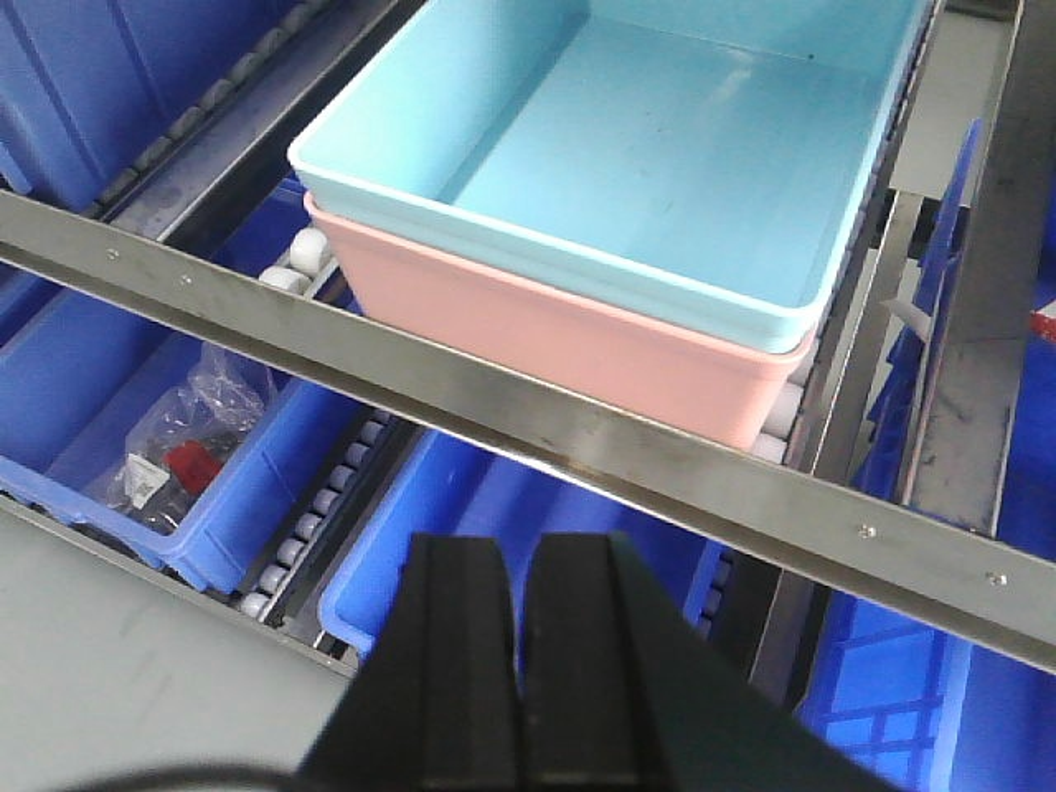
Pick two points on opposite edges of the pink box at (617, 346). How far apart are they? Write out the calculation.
Physical span ≈ 21.8 cm
Endpoints: (343, 271), (777, 391)
Span in the image = √((777 − 343)² + (391 − 271)²) = 450 px
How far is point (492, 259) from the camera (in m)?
0.351
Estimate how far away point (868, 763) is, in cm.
61.0
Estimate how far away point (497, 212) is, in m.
0.460
